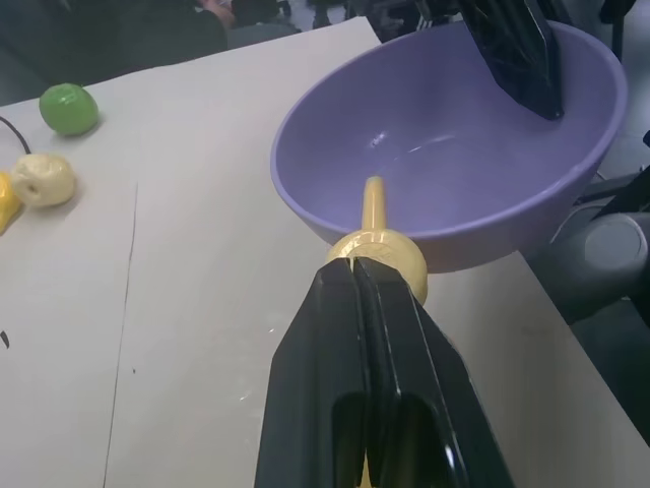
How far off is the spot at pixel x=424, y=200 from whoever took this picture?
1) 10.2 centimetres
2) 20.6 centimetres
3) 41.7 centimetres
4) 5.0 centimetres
2

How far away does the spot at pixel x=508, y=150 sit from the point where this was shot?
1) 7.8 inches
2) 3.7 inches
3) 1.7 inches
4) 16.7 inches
1

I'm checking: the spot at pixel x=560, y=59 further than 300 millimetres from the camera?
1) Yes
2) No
2

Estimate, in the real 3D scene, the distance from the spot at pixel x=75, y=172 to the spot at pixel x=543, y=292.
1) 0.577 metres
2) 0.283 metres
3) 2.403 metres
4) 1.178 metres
1

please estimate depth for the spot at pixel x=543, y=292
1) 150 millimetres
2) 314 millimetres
2

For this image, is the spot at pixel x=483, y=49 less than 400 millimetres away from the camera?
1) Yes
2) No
1

